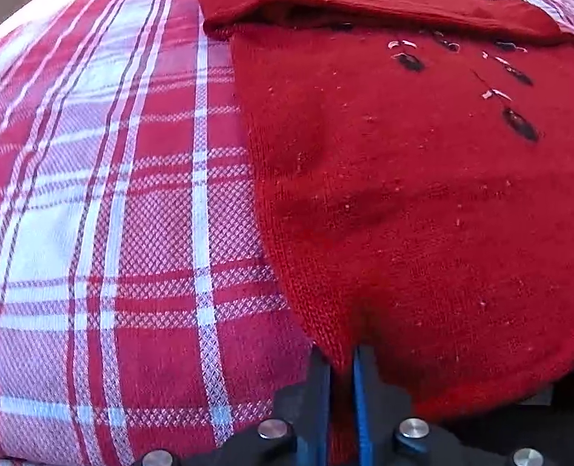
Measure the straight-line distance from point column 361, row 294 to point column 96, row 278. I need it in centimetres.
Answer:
Somewhere around 11.0 centimetres.
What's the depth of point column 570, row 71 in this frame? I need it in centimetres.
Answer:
Roughly 26.0 centimetres.
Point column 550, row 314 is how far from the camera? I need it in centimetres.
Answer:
I'd estimate 12.4 centimetres.
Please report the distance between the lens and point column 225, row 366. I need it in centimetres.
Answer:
That's 12.6 centimetres.
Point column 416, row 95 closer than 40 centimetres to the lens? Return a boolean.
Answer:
True
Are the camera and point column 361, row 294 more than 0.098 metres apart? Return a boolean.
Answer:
True
